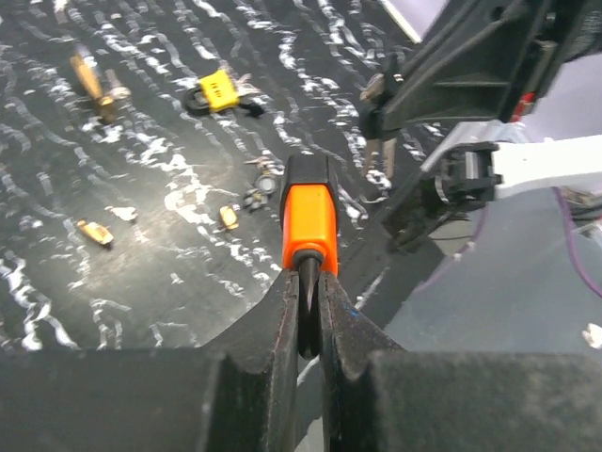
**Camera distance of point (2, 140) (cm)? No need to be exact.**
47 centimetres

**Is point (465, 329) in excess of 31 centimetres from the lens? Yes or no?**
yes

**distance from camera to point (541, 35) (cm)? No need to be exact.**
22 centimetres

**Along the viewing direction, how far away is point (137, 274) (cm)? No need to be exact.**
49 centimetres

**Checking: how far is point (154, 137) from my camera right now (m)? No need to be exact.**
0.53 metres

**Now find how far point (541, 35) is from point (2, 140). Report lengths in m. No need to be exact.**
0.53 metres

